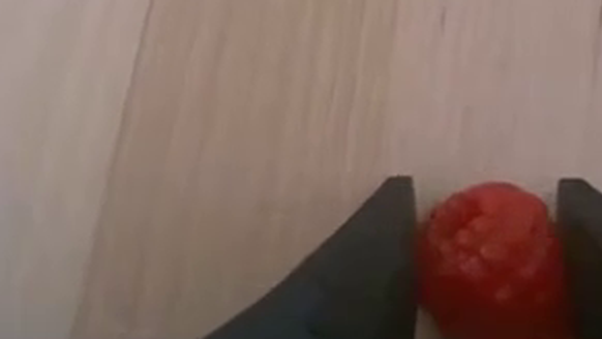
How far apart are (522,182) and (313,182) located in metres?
0.030

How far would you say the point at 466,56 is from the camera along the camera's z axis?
0.099m

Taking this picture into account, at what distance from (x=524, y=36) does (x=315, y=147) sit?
0.119 feet

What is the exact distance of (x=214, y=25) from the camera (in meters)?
0.109

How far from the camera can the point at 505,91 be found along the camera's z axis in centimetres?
9.6

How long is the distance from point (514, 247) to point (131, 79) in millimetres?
64

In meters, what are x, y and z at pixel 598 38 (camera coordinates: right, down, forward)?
(0.046, -0.020, 0.096)

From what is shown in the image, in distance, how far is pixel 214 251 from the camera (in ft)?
0.336

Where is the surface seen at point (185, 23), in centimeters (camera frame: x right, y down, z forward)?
(-1.8, -2.3, 11.0)

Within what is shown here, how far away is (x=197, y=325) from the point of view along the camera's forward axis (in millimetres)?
102

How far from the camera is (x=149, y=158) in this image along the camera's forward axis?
10.7 cm

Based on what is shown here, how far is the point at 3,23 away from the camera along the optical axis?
118 mm

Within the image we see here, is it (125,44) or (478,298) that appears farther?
(125,44)

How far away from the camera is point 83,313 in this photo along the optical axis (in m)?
0.105

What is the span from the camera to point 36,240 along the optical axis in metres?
0.109

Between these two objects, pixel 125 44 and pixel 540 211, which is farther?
pixel 125 44

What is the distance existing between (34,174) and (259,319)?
0.198ft

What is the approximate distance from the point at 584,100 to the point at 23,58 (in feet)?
0.291

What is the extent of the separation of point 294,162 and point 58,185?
0.036 meters

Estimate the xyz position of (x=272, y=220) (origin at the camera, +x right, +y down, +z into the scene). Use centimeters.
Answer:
(-0.4, 0.7, 10.1)
